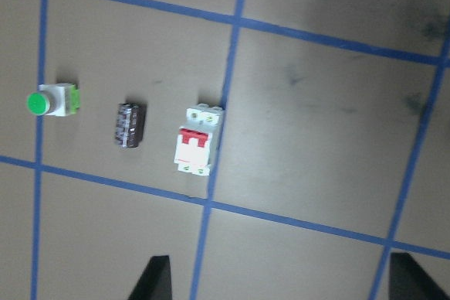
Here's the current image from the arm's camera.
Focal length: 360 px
How far am I from the green-capped push button near (x=38, y=102), measured at the fingertips? Tell me briefly.

0.383 m from the fingertips.

